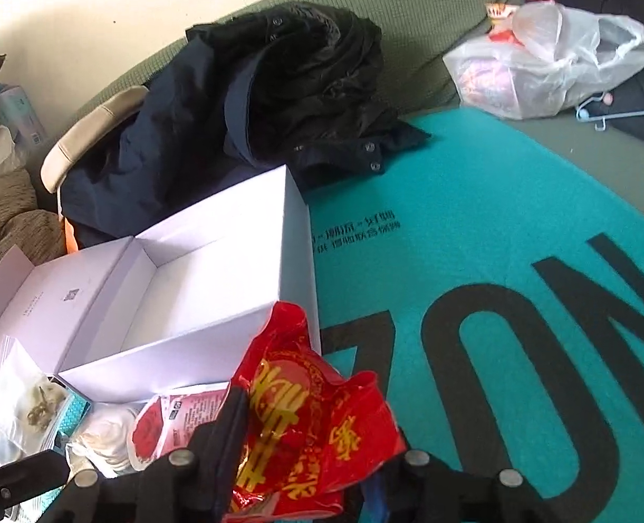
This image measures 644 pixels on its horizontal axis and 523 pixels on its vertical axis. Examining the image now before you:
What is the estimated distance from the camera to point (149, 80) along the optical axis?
16.68 inches

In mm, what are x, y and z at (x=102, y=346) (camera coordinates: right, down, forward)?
(-206, 74, 248)

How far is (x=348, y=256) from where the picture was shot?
0.263 m

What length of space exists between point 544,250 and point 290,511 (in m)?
0.227

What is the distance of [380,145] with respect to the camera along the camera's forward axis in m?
0.379

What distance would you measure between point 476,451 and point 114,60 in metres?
0.923

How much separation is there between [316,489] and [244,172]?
0.345 metres

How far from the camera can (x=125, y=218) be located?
330 millimetres

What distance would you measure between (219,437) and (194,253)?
32.4 cm

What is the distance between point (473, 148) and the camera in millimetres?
342

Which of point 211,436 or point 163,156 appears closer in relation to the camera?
point 211,436

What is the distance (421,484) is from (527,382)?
0.111 meters

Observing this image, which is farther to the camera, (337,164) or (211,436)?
(337,164)

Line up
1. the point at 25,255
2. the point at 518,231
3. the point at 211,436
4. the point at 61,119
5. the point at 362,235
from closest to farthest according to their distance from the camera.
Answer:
1. the point at 211,436
2. the point at 518,231
3. the point at 362,235
4. the point at 25,255
5. the point at 61,119

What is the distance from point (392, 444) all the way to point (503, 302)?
0.471ft

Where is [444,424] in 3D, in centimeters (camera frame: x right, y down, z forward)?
(6.1, 7.6, 13.6)

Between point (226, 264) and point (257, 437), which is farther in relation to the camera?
point (226, 264)

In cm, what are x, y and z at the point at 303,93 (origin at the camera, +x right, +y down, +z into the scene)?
(-1.9, -21.1, 36.8)

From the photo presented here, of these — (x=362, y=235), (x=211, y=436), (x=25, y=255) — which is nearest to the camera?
(x=211, y=436)

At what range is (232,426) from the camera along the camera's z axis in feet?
0.255

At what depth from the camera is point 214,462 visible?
64 mm

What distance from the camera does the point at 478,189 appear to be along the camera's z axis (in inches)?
10.99

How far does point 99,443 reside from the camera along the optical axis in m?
0.158
